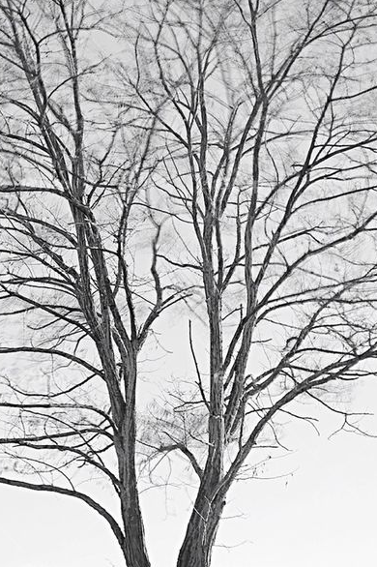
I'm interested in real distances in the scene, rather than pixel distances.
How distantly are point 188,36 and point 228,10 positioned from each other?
0.62 m

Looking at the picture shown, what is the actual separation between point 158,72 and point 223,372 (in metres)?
4.08

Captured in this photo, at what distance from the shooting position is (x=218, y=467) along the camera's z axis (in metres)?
10.5

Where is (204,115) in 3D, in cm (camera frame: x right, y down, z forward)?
(21, -226, 1176)

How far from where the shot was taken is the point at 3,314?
37.3 feet

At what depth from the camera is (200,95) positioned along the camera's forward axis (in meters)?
11.7

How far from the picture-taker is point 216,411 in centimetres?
1053

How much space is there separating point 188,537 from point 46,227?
4345 mm

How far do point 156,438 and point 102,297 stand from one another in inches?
77.6

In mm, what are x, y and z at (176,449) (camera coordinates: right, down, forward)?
(-160, 2160, 11134)

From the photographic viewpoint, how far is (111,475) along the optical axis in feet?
35.5

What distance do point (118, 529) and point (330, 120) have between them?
6.01m

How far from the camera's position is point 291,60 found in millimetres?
11560

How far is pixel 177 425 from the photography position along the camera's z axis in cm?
1108

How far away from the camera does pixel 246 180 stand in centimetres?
1189

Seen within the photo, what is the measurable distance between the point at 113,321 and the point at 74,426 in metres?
1.48

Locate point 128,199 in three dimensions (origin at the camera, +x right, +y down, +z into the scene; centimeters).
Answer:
(-74, -101, 1051)

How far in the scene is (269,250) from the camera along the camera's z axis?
11.2 metres
